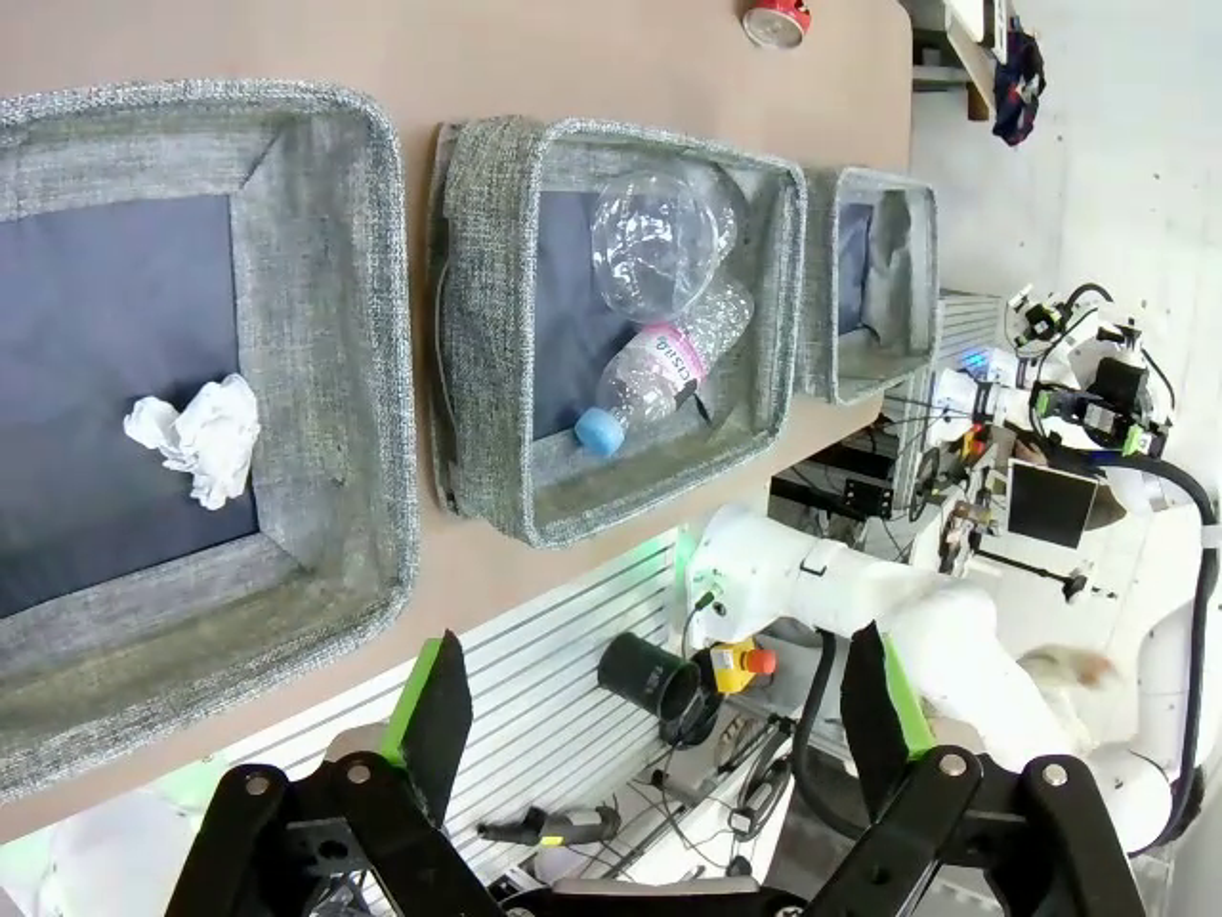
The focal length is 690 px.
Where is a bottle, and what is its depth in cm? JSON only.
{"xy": [669, 358], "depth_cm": 45.3}
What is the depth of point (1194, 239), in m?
2.221
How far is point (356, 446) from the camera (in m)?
0.297
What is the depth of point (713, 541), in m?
0.908
